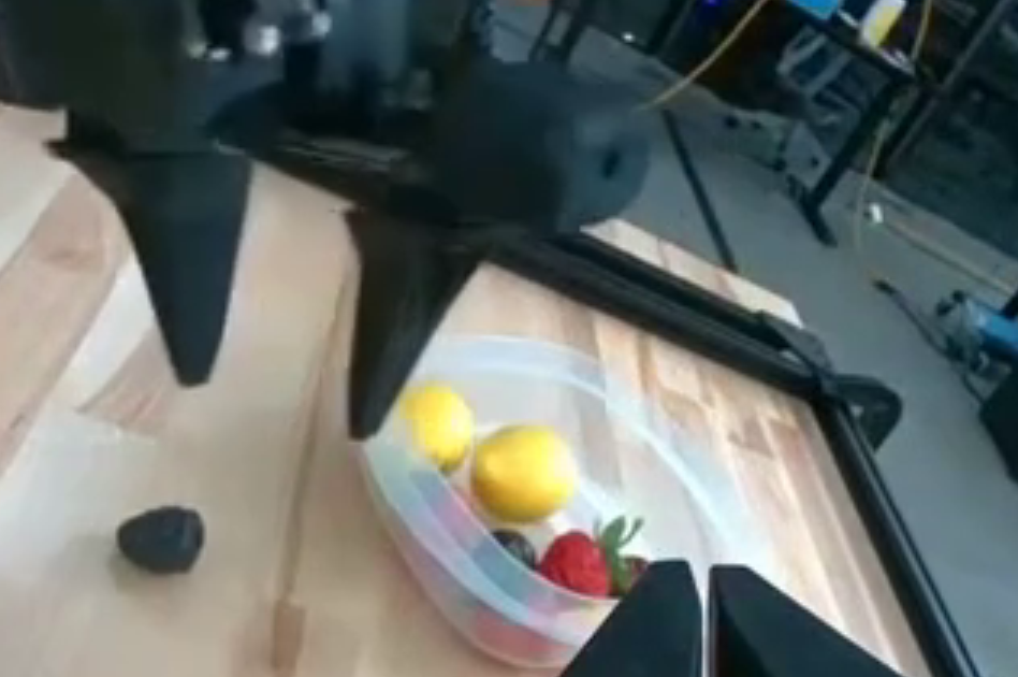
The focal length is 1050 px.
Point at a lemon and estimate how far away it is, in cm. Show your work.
Pixel: (526, 475)
Endpoints: (475, 473), (575, 473)
Apparent size = 575 - 475 = 100 px
True size ≈ 4.5 cm
Depth = focal length × true size / apparent size = 1050 × 4.5 / 100 = 47.2 cm
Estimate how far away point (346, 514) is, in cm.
42.9
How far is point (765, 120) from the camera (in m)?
4.901
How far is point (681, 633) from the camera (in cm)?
8.8
